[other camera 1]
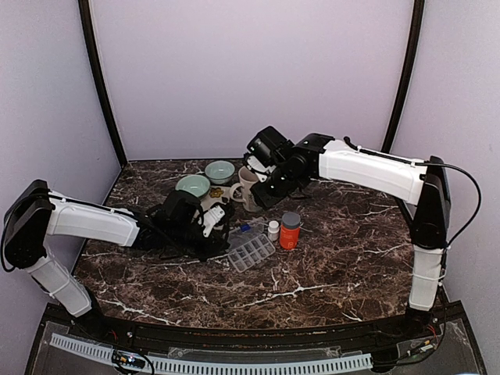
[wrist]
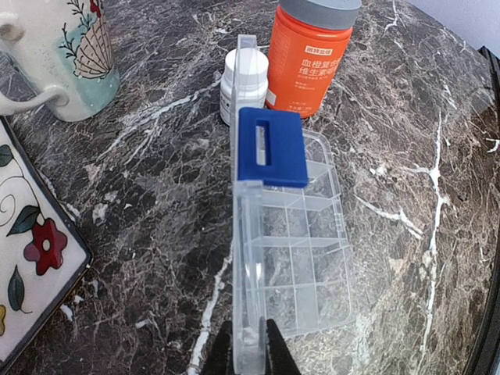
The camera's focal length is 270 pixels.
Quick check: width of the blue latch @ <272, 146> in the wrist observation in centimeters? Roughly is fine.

2 cm

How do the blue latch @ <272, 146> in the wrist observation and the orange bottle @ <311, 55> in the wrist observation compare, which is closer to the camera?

The blue latch

